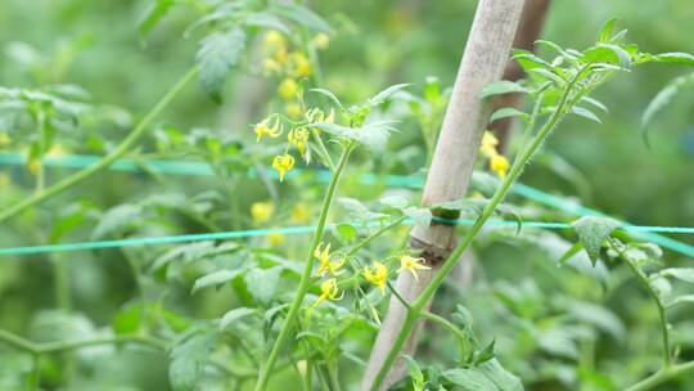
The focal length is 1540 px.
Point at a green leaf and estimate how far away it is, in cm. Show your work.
Position in the image: (363, 133)
Opposite edges: (312, 125), (390, 135)
Size in pixels = √((390 − 312)² + (135 − 125)²) = 79 px
Real size ≈ 5.1 cm
Depth = focal length × real size ÷ size in pixels = 1540 × 5.1 ÷ 79 = 99.4 cm
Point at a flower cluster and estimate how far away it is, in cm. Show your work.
Position in the image: (288, 67)
Opposite edges: (280, 32), (291, 117)
Size in pixels = √((291 − 280)² + (117 − 32)²) = 86 px
Real size ≈ 8.1 cm
Depth = focal length × real size ÷ size in pixels = 1540 × 8.1 ÷ 86 = 145.0 cm
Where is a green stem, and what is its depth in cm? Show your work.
Position in the image: (654, 300)
Opposite edges: (613, 239), (671, 364)
Size in pixels = √((671 − 613)² + (364 − 239)²) = 138 px
Real size ≈ 10.2 cm
Depth = focal length × real size ÷ size in pixels = 1540 × 10.2 ÷ 138 = 113.8 cm
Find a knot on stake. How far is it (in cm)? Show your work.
Position in the image: (429, 250)
Opposite edges: (409, 242), (447, 257)
Size in pixels = √((447 − 409)² + (257 − 242)²) = 41 px
Real size ≈ 3.0 cm
Depth = focal length × real size ÷ size in pixels = 1540 × 3.0 ÷ 41 = 112.7 cm
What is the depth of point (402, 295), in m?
1.123
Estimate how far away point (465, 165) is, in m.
1.110
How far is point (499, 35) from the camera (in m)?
1.096
